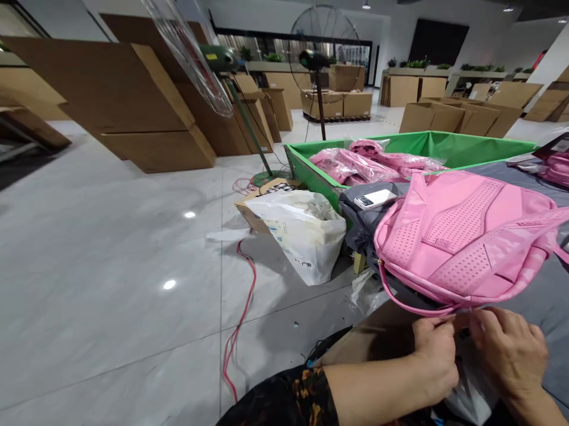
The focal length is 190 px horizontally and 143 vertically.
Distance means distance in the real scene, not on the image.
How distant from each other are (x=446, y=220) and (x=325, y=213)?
585 mm

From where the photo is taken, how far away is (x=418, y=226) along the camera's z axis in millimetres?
329

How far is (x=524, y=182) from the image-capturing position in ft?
1.685

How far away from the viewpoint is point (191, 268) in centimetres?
144.9

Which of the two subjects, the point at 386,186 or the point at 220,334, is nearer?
the point at 386,186

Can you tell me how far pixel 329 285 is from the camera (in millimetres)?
1050

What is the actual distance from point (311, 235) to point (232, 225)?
0.998 meters

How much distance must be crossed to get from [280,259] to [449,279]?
1142mm

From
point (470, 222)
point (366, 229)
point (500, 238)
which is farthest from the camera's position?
point (366, 229)

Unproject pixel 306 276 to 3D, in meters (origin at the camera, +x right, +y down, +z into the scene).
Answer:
(0.115, 0.464, 1.031)

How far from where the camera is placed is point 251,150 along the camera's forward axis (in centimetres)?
284.6

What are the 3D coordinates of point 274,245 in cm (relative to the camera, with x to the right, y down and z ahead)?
(-6.4, 31.4, 144.2)

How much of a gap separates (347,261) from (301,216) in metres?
0.609

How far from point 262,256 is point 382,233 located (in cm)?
112.1

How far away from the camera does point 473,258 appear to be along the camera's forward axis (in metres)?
0.239

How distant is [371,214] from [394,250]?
25.4 cm

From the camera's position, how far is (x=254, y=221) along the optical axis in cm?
149.3

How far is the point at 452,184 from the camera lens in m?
0.416

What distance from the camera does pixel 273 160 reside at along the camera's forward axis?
86.10 inches

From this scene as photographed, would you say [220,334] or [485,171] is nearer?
[485,171]

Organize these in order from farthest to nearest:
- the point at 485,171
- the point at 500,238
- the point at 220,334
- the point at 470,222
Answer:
1. the point at 220,334
2. the point at 485,171
3. the point at 470,222
4. the point at 500,238

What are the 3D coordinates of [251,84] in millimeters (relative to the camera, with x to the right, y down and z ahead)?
(-587, -3261, 4022)

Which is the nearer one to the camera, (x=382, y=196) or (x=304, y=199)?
(x=382, y=196)
